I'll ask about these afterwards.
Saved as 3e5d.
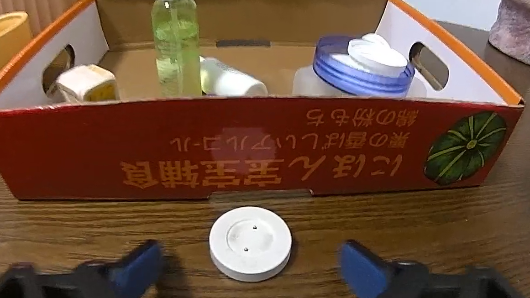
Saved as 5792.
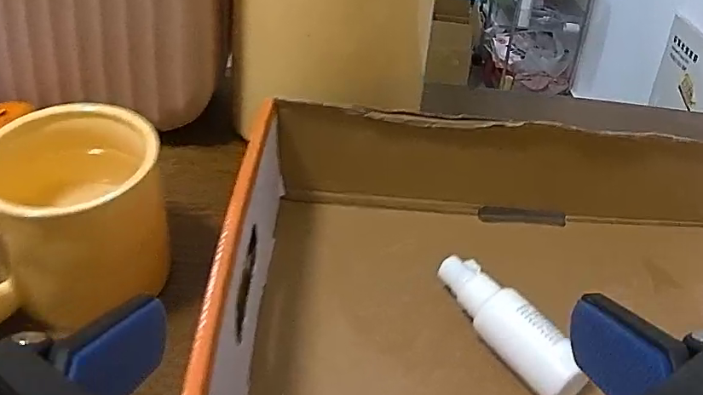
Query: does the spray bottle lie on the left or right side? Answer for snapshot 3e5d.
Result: Left
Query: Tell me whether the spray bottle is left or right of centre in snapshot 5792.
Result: Right
